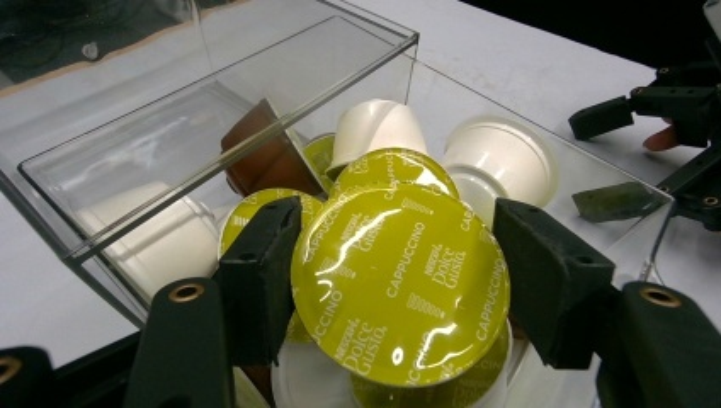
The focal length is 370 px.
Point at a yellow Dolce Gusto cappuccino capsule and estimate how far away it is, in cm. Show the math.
Position in the image: (398, 274)
Edge pixels: (295, 299), (506, 272)
Size in pixels = √((506 - 295)² + (299 - 272)²) = 213 px
Real size ≈ 5.1 cm
Depth = focal length × real size / size in pixels = 370 × 5.1 / 213 = 8.9 cm
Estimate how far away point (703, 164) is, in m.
0.286
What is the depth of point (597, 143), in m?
0.403
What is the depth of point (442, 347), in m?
0.081
